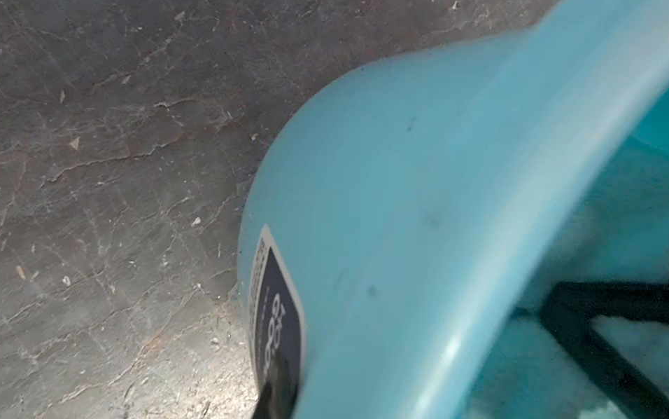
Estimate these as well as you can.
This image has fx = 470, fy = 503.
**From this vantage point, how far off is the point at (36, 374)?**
about 24.7 cm

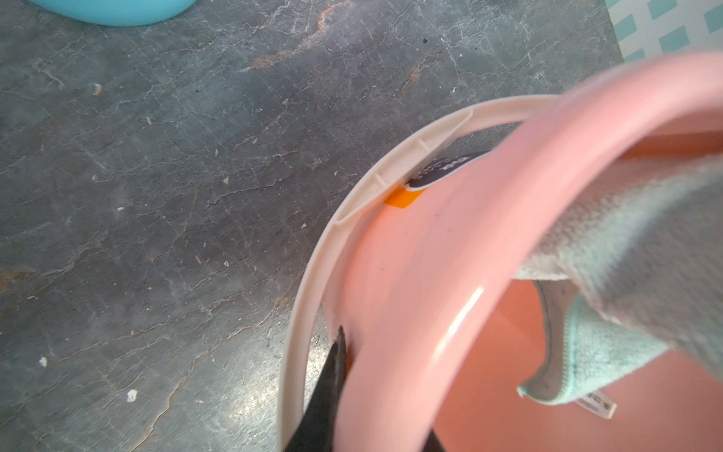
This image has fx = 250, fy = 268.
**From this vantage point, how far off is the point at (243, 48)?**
about 23.7 cm

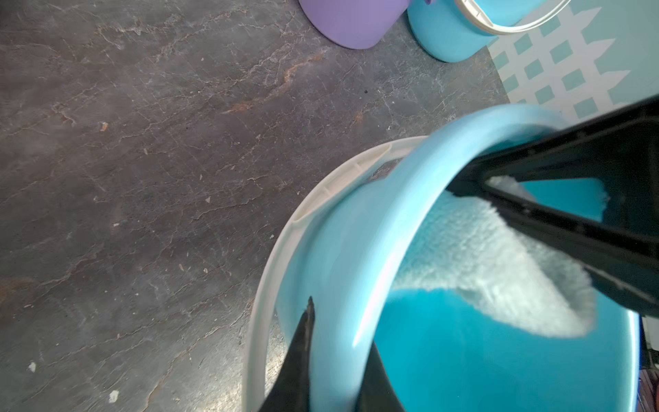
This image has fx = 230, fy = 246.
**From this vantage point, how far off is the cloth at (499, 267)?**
about 6.6 cm

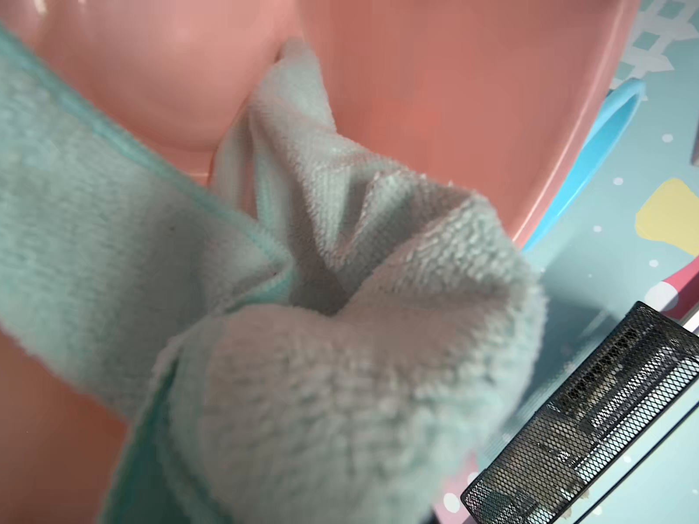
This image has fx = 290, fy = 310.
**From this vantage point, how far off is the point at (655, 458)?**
about 47.0 cm

